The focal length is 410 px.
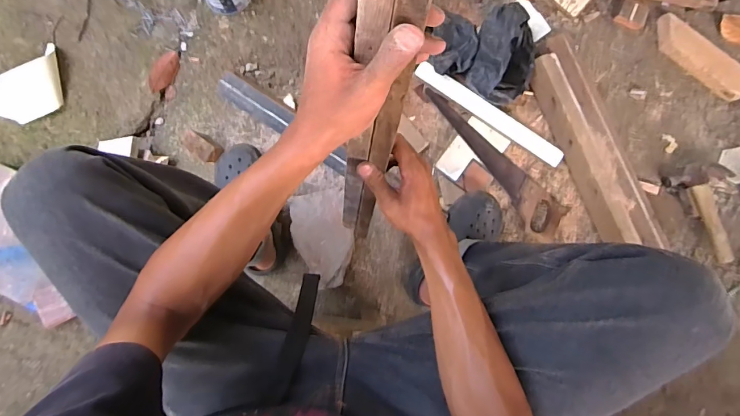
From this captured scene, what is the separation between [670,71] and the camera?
978 mm

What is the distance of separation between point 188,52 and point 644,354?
3.175 ft

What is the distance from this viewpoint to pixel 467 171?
92.4cm

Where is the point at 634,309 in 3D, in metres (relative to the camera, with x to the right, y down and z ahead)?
(0.268, 0.104, 0.451)

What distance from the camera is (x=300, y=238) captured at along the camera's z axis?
833mm

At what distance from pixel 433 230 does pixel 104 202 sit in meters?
0.359

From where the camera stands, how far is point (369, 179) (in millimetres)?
472

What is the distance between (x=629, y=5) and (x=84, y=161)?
109.8 cm

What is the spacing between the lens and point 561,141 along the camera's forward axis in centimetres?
92.1

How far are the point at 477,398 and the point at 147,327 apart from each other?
33.2cm

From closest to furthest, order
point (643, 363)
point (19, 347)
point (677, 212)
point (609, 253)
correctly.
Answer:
point (643, 363), point (609, 253), point (19, 347), point (677, 212)

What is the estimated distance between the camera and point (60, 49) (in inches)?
34.01

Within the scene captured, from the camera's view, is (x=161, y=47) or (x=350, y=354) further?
(x=161, y=47)

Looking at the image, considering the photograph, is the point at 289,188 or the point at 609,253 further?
the point at 609,253

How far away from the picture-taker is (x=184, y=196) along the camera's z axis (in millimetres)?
524

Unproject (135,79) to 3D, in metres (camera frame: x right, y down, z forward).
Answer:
(-0.534, -0.291, 0.890)

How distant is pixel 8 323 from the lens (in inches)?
32.22

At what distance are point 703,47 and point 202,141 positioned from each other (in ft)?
3.487

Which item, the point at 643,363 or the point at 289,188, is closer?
the point at 289,188

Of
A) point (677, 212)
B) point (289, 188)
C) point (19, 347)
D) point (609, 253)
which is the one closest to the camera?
point (289, 188)

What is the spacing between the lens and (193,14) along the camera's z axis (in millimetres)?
903

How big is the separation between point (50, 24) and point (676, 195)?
1454 millimetres

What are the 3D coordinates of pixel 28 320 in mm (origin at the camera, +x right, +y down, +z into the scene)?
(-742, 244, 826)
